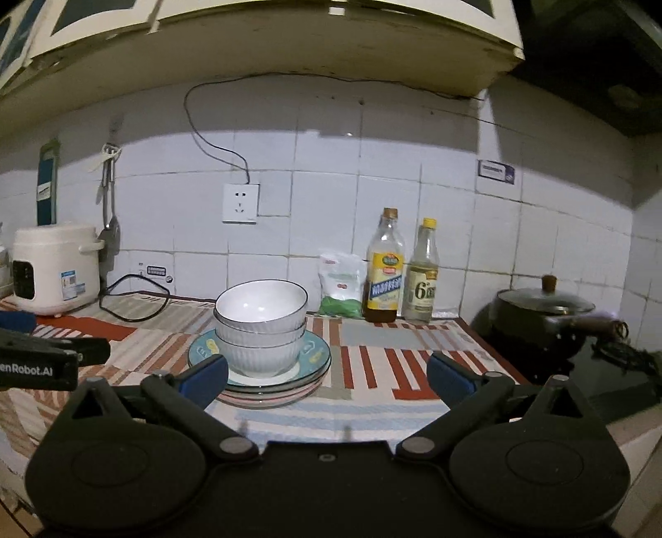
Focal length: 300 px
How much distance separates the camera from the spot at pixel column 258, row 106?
63.8 centimetres.
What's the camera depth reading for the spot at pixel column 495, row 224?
70.9 centimetres.
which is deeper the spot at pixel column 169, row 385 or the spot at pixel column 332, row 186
The spot at pixel column 332, row 186.
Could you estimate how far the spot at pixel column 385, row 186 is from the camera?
69.0 centimetres.
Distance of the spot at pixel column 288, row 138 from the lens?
66.0 centimetres.
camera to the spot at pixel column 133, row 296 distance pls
71.3 centimetres.
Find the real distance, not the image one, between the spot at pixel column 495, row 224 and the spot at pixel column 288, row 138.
56.5 centimetres.
